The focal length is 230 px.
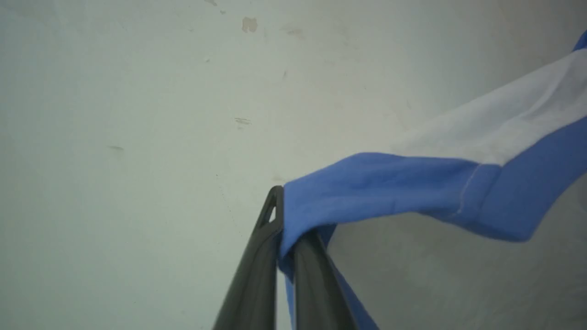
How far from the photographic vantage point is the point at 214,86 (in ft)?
0.735

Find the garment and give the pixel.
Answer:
(390, 188)

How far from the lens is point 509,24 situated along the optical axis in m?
0.259

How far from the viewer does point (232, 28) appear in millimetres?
226

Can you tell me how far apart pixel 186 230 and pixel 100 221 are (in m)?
0.082

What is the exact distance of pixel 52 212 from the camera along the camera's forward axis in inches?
8.10

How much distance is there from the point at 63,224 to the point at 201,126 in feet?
0.529

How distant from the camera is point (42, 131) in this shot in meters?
0.202

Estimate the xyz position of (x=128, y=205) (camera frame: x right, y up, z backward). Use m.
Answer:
(-0.158, -0.044, -0.215)

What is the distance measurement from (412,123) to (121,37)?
12.15 inches

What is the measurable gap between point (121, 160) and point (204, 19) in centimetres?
16.1

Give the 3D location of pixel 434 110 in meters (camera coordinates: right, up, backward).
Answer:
(0.158, 0.055, -0.249)

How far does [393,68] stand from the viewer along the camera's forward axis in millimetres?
244

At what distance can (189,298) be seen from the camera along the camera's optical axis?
224mm

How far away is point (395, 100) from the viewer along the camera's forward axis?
24.4 centimetres
